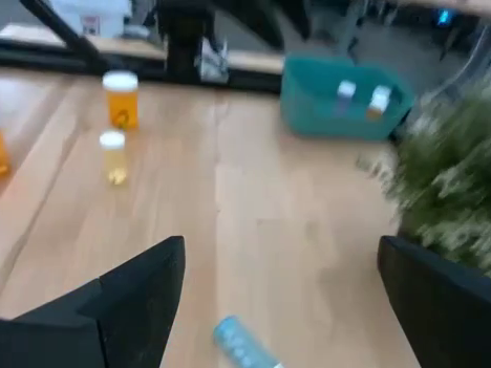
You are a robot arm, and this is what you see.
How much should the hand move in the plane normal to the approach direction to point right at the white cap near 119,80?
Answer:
left: 7.3 inches / up: 1.4 inches
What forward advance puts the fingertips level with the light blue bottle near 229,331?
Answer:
4.9 inches
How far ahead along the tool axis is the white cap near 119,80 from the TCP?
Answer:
15.2 inches
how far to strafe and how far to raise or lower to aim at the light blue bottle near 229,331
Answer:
left: 1.0 inches / down: 6.0 inches
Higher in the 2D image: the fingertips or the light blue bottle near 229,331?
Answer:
the fingertips
